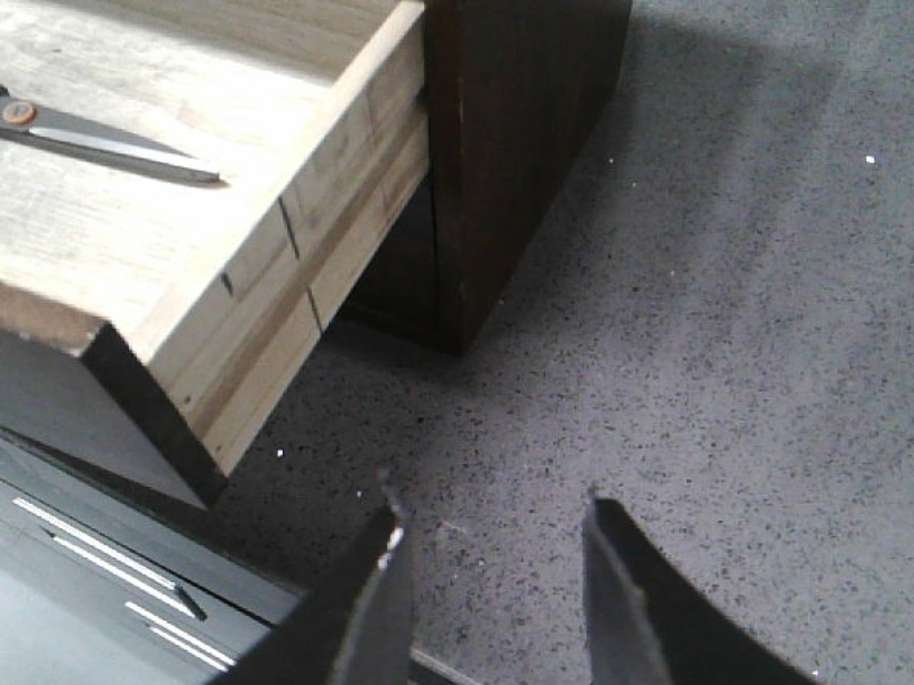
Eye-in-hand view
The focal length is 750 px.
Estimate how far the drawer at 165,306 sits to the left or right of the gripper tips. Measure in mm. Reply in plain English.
To be in line with the drawer at 165,306, the fingertips should slide 73 mm to the left.
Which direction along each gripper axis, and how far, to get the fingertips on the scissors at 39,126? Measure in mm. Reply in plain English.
In the tool frame, the offset from the fingertips to the scissors at 39,126 is 163 mm to the left, 51 mm up and 188 mm forward.
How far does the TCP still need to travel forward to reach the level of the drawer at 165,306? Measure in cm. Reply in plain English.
Only counting the approach direction, the drawer at 165,306 is forward of the fingertip plane by 6.1 cm.
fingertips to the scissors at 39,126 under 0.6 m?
yep
